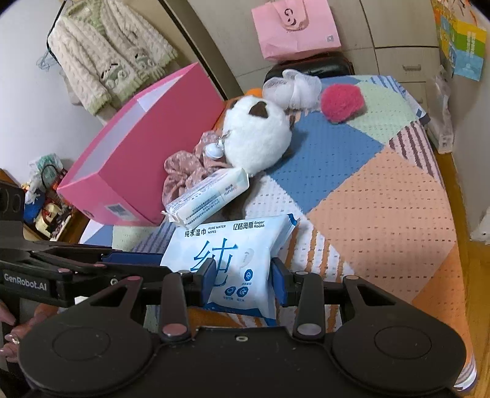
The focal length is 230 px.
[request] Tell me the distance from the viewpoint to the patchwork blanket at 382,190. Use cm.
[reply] 17.4 centimetres
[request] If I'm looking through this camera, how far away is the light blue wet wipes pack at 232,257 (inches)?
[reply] 5.9 inches
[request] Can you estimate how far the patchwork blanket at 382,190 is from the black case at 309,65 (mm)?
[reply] 762 millimetres
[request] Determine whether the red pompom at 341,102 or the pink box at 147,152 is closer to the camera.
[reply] the red pompom
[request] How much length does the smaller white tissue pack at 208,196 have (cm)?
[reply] 8.5 centimetres
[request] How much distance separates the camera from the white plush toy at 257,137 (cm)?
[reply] 21.8 centimetres
